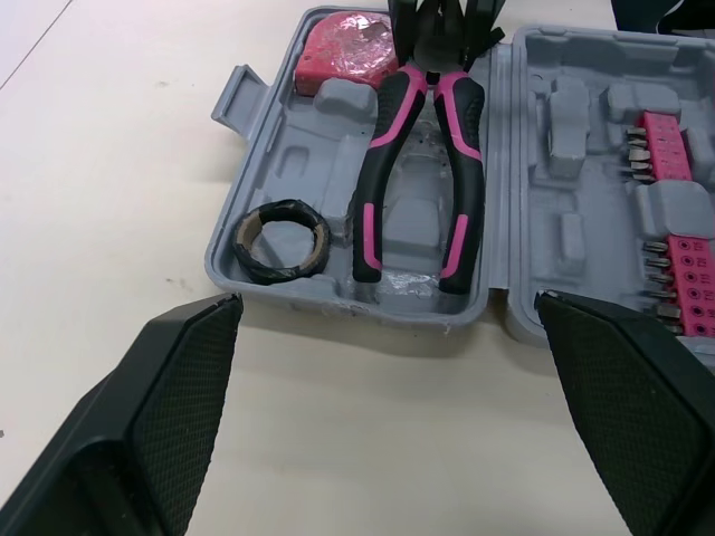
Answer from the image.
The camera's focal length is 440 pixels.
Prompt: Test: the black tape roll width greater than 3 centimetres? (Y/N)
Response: Y

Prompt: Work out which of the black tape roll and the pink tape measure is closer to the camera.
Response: The black tape roll

